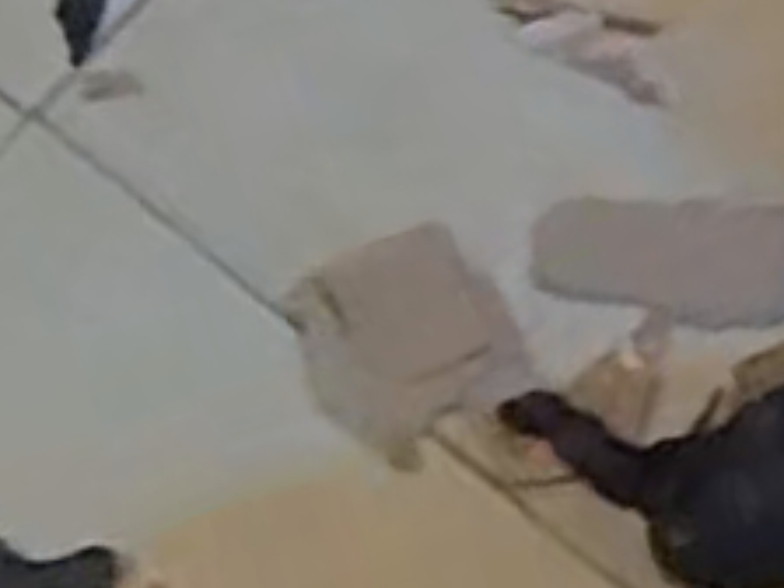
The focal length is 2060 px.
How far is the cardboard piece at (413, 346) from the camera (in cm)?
116.6
